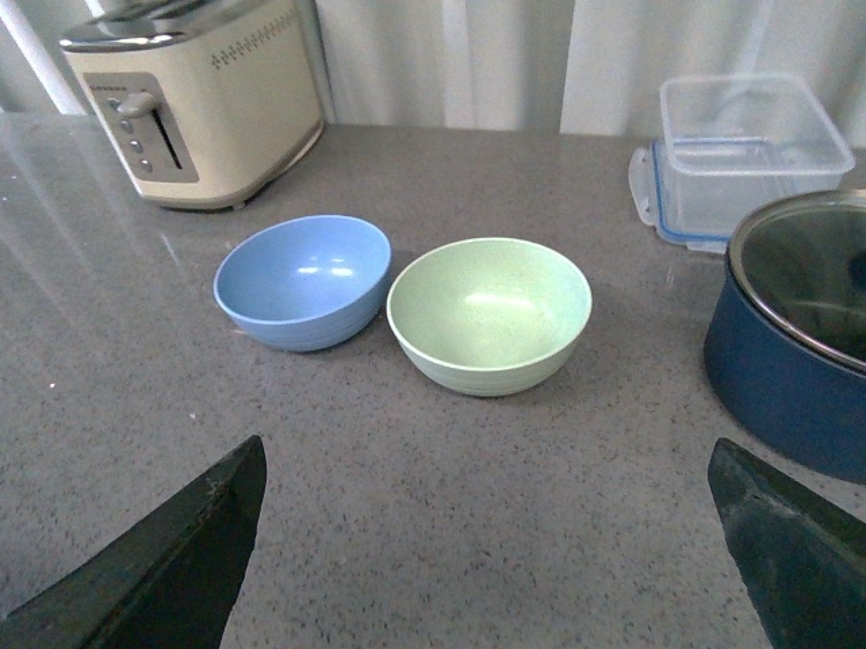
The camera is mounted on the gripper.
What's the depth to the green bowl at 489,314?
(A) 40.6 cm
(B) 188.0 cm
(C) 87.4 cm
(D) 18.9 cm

A

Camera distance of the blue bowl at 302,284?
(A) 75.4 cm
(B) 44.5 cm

B

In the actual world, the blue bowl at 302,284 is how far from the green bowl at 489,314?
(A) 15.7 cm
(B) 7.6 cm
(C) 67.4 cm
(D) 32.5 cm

A

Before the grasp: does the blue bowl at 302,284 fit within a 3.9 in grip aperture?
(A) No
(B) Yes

A

